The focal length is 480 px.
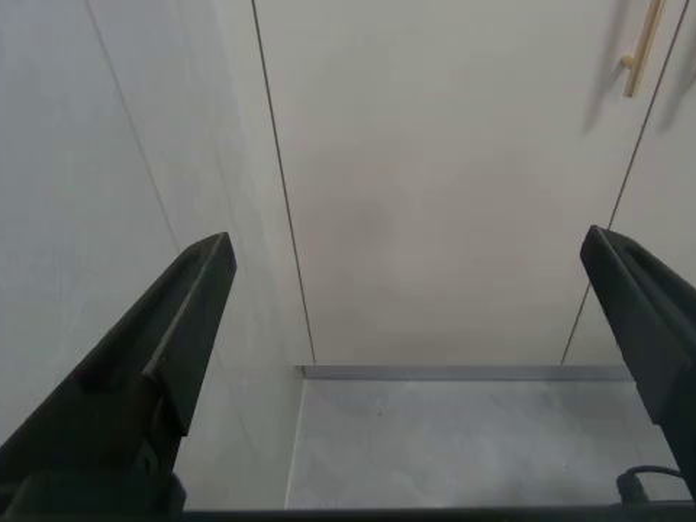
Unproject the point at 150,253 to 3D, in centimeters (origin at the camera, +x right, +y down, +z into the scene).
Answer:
(-12.5, -0.5, 30.8)

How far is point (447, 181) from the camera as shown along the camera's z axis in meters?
0.54

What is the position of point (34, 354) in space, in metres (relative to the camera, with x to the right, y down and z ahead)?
(-0.139, 0.041, 0.216)

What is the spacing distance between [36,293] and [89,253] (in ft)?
0.12

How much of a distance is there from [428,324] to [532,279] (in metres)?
0.16

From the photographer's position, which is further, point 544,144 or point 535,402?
point 535,402

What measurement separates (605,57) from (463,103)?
138 mm

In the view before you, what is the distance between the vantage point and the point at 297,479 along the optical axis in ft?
2.35

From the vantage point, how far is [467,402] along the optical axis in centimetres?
80.2

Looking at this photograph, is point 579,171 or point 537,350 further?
point 537,350

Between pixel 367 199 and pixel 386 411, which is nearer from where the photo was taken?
pixel 367 199

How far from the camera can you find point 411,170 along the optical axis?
1.733 feet

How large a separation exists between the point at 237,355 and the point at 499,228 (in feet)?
1.12

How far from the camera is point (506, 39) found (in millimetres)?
429

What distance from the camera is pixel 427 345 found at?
73.1 centimetres

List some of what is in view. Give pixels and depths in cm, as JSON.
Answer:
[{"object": "grey floor", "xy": [463, 435], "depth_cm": 75.7}]

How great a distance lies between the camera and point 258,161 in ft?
1.74

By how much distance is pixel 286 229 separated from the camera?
59.2cm
